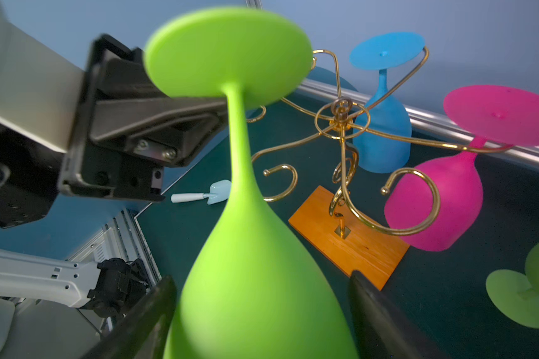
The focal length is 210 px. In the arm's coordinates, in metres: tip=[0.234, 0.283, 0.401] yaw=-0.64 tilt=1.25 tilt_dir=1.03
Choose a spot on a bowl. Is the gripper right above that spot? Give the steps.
Bowl: at (248, 251)
Where the gripper would land: (255, 284)
Gap right in the image ≈ 0.006 m, ignoring height (the point only appears left of the landing spot because of the viewpoint)
Gap up in the image ≈ 0.002 m
Image right, in the arm's axes = (cos(yaw), sin(yaw)) = (cos(-0.64), sin(-0.64)) = (0.802, -0.597)
Image up, in the arm's axes = (-sin(yaw), cos(yaw)) = (0.597, 0.802)
Move = gap right × image right + gap up × image up = 0.006 × (0.802, -0.597) + 0.002 × (0.597, 0.802) = (0.006, -0.002) m
New position = tip + move = (0.234, 0.283) + (0.006, -0.002) = (0.240, 0.281) m
Distance to move = √(0.006² + (-0.002)²) = 0.006 m
Lined up (within 0.02 m)? 0.006 < 0.02, so yes
